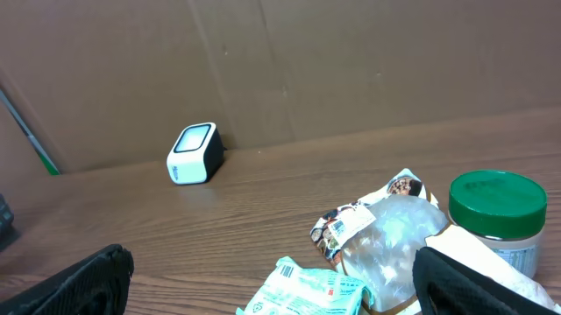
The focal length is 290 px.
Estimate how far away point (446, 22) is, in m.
0.479
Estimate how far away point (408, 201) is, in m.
0.299
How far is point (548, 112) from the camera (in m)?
0.482
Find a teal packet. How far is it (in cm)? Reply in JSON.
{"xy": [307, 293], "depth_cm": 26.5}
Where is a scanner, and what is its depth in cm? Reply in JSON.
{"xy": [194, 152], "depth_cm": 56.5}
